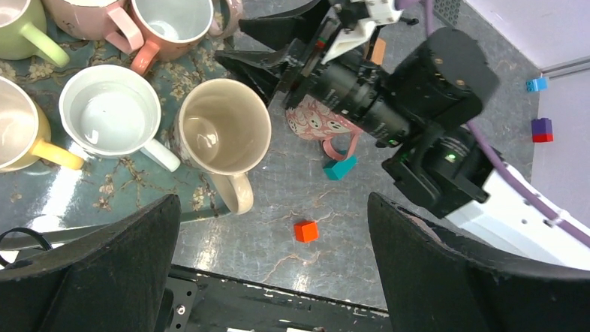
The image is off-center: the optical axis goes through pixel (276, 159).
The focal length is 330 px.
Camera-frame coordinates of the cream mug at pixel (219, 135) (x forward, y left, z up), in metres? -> (0.427, 0.075, 0.032)
